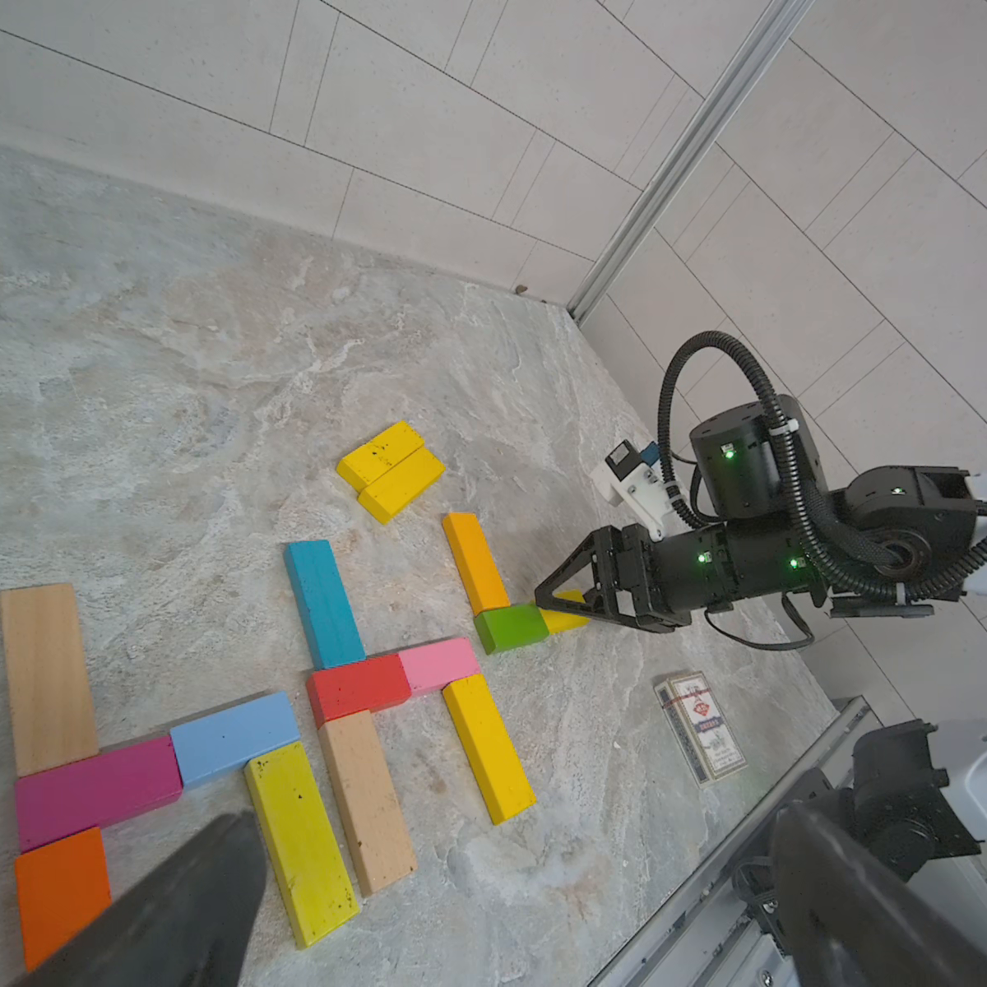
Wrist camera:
**Question:** how far left right up down to get on the orange block at [62, 878]
(Unit: cm)
**Answer:** left by 19.1 cm, down by 14.1 cm

**Question:** Check the distance from my fingertips to the separate yellow block at [386, 450]. (Unit: cm)
**Answer:** 41.0 cm

**Question:** how far do the fingers have to go forward to get to the orange block at [62, 878]
(Unit: cm)
**Answer:** 7.9 cm

**Question:** Distance between end-effector fingertips and the long yellow block at [469, 546], in cm?
**Answer:** 38.1 cm

